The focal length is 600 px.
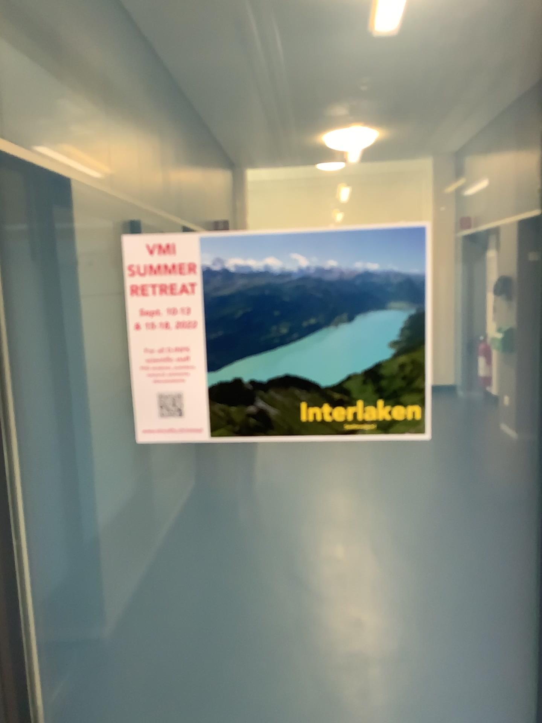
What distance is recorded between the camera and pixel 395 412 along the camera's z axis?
2.68ft

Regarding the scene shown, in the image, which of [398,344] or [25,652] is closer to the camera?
[398,344]

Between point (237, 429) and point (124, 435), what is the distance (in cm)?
234

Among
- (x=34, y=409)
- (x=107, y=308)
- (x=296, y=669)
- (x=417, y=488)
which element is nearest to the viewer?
(x=296, y=669)

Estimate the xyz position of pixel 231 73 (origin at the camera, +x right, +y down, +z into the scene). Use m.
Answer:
(-0.28, -2.03, 4.33)

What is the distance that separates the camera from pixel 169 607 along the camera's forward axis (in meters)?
3.01

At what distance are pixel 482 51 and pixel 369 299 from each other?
13.2 feet

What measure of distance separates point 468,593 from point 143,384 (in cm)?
276

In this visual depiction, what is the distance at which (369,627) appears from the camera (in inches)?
109

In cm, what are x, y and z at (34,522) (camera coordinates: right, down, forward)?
(-108, 78, 274)

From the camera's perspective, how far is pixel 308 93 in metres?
4.88

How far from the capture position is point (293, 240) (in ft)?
2.68

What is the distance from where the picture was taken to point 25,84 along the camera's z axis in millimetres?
2104

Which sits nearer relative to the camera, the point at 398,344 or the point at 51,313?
the point at 398,344

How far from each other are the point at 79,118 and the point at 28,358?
1.08 meters

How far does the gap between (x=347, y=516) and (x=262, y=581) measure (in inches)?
39.2

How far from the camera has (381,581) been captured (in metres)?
3.18

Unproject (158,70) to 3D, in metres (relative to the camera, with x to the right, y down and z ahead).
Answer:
(-0.75, -1.90, 4.01)

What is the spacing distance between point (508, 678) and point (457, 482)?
2180 millimetres

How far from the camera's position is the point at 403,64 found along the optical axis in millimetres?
4324

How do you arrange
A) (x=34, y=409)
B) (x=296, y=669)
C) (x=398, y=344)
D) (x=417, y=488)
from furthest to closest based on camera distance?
1. (x=417, y=488)
2. (x=34, y=409)
3. (x=296, y=669)
4. (x=398, y=344)

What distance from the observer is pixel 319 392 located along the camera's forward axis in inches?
32.8
